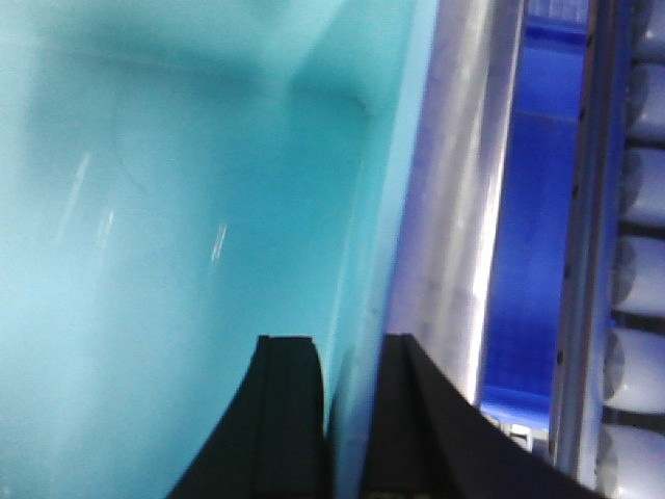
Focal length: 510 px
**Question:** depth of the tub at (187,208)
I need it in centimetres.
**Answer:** It's roughly 20.7 centimetres from the lens.

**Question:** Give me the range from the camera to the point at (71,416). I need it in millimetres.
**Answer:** Roughly 196 millimetres from the viewpoint.

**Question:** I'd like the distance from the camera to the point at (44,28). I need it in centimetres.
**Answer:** Approximately 19.8 centimetres.

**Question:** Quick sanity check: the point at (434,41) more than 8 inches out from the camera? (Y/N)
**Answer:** Y.

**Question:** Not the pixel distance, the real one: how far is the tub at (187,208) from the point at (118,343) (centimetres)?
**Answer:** About 5.8 centimetres.

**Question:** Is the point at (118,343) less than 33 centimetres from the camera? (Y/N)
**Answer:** Y.

